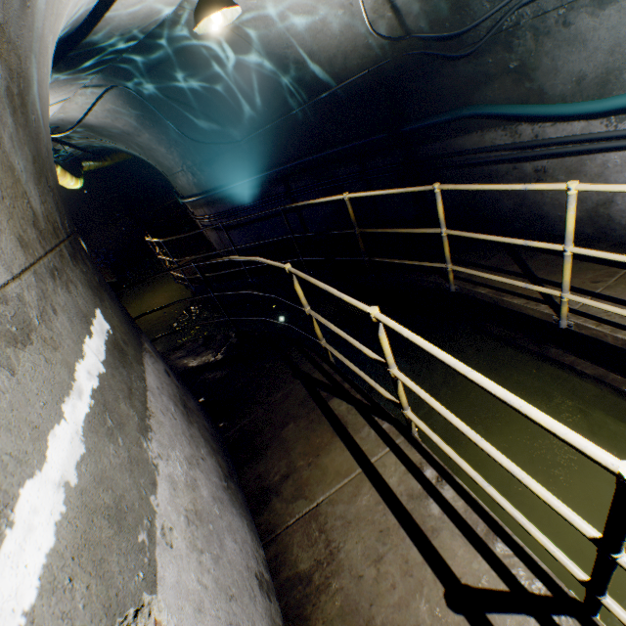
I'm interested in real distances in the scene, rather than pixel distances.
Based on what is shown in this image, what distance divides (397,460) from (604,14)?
396 cm

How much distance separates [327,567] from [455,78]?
16.3ft

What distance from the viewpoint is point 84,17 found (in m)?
3.10

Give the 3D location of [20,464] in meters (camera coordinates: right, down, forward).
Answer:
(-0.73, 0.38, 0.78)

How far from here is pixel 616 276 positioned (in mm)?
3037

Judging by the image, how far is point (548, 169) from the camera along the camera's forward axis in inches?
141

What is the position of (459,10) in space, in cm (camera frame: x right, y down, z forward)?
(148, -307, 317)

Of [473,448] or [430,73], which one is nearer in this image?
[473,448]

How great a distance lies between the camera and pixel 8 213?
1.19 meters

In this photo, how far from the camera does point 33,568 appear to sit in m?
0.69

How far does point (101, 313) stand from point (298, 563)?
2053 millimetres

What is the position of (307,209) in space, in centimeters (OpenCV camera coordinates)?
(-11, -216, 655)

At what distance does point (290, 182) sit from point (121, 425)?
5837 mm

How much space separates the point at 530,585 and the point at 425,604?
0.55 m

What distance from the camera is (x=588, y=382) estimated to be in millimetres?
3160

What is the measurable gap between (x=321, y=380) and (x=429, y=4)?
4092 mm

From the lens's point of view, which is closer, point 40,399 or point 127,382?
point 40,399

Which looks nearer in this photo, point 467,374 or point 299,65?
point 467,374

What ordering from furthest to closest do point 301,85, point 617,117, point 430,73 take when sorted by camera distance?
point 301,85, point 430,73, point 617,117

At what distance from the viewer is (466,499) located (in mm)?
2027

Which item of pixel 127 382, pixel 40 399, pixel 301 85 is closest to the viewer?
pixel 40 399

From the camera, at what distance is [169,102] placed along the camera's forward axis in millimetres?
5410

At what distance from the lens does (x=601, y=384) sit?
9.99ft
